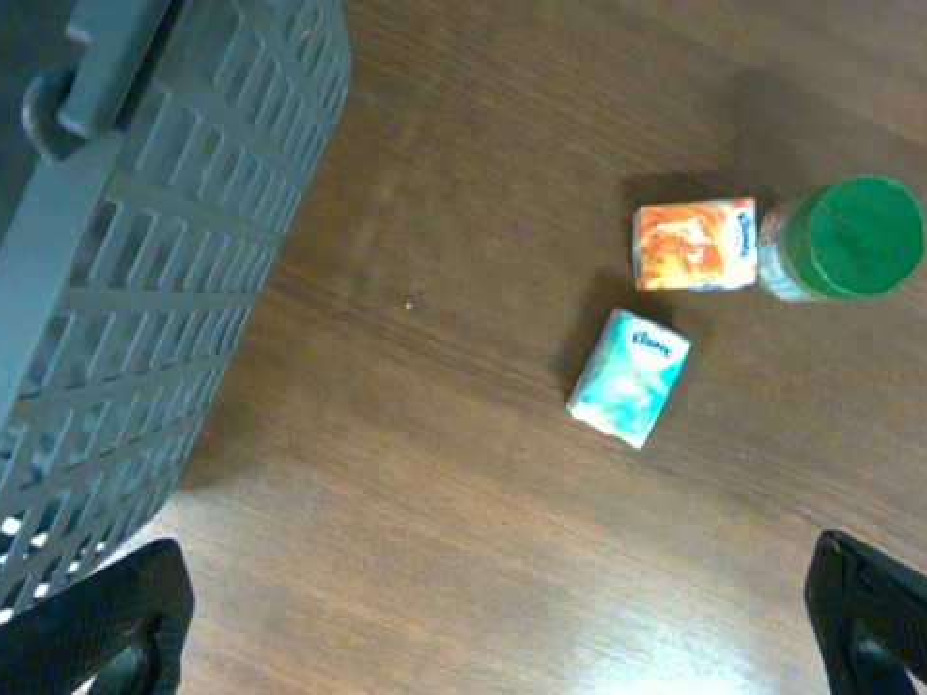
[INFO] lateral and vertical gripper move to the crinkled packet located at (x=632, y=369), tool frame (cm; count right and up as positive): [+8, -11]
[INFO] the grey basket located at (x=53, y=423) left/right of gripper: left
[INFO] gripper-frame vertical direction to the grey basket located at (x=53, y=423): down
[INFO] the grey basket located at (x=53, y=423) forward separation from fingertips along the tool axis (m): 0.11
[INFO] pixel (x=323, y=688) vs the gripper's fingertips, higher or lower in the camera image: lower
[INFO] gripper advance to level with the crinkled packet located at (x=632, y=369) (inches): 11
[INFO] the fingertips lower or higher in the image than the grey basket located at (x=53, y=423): lower
